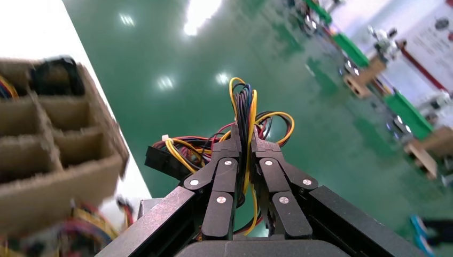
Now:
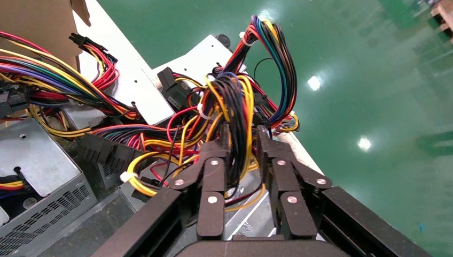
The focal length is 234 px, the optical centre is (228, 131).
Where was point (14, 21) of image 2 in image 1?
[92, 184]
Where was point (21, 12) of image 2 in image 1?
[97, 180]
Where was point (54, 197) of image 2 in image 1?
out of view
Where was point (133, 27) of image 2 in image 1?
[149, 137]
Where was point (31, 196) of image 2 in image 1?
out of view
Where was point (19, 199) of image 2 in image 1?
out of view
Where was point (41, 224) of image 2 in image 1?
out of view
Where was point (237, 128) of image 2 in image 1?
moved
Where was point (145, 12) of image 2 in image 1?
[161, 127]
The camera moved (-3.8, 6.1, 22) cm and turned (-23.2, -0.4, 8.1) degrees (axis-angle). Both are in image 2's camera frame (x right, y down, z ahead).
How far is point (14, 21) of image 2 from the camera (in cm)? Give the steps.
Match in image 1: (92, 184)
Lens distortion: small
With the camera's turn undone = (92, 184) rotated by (23.2, 0.4, -8.1) degrees = (99, 106)
Shift in x = 99 - 14 = 85 px
Pixels from centre = 99 - 228 = -129 px
Depth = (focal length · move right - pixels from centre · move ahead) / shift = (234 · (-3.8) - (-129) · 22) / 85 = (-889.2 - (-2838)) / 85 = 1948.8 / 85 = 22.9 cm
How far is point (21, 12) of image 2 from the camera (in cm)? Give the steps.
Match in image 1: (97, 180)
Lens distortion: small
With the camera's turn undone = (97, 180) rotated by (23.2, 0.4, -8.1) degrees = (103, 102)
Shift in y = 102 - 12 = 90 px
Pixels from centre = 102 - 131 = -29 px
Depth = (focal length · move down - pixels from centre · move ahead) / shift = (234 · 6.1 - (-29) · 22) / 90 = (1427.4 - (-638)) / 90 = 2065.4 / 90 = 22.9 cm
